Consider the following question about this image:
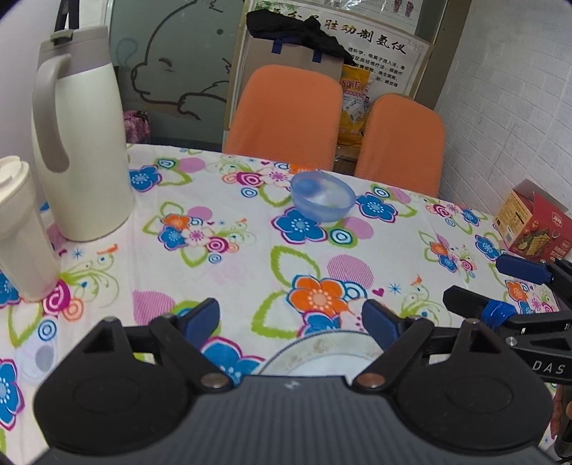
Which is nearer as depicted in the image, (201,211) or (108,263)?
(108,263)

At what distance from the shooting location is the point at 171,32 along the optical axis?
3.177ft

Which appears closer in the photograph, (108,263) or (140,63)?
(108,263)

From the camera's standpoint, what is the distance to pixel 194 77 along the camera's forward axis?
1167 mm

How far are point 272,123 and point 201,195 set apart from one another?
0.56m

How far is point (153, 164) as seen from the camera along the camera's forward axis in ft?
1.38

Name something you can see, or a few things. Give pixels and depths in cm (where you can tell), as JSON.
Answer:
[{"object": "smaller white lidded cup", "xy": [21, 229]}, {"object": "counter", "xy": [250, 258], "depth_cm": 31.7}]

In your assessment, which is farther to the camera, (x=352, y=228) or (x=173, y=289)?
(x=352, y=228)

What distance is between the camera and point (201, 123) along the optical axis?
1.35 meters

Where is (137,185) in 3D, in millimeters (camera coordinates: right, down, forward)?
(-256, -85, 370)

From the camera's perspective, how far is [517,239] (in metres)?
0.46

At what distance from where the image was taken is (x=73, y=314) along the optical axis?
0.640 feet

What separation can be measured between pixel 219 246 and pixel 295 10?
1.24 metres

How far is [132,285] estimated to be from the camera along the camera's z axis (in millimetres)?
245

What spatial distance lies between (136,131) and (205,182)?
1.07 metres

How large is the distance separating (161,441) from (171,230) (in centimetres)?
31.3

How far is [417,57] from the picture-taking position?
1029 mm

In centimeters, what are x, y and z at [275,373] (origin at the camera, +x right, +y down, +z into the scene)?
(-1.6, 10.5, 18.8)
